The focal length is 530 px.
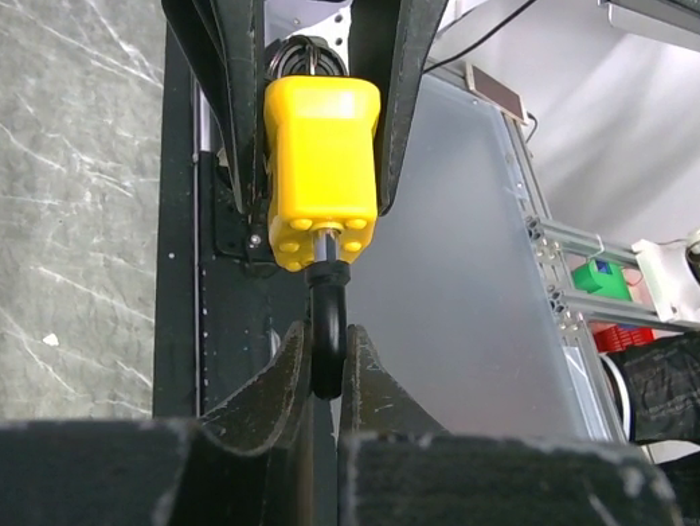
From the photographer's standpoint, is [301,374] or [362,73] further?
[362,73]

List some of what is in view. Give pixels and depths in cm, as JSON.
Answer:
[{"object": "black curved shackle", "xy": [325, 330], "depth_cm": 12.2}]

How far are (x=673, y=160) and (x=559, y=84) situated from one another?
542 millimetres

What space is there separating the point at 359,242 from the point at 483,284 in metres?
0.579

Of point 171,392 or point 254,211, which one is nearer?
point 254,211

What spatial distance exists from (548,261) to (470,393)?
0.998 feet

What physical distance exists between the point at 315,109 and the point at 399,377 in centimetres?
44.5

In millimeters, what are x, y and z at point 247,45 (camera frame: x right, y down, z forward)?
(-23, -49, 120)

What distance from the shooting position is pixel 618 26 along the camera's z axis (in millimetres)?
522

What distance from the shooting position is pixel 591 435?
2.189 ft

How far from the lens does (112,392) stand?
38.8cm

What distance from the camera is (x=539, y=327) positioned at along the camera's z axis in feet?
2.322

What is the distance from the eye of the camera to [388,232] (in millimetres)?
624

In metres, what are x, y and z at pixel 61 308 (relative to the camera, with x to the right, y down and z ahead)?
(-0.216, 0.034, 0.394)

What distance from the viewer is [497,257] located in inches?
28.60

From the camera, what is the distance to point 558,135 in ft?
3.907

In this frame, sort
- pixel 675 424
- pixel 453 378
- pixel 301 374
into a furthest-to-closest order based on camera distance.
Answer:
pixel 675 424 > pixel 453 378 > pixel 301 374

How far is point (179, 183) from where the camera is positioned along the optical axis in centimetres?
50.6
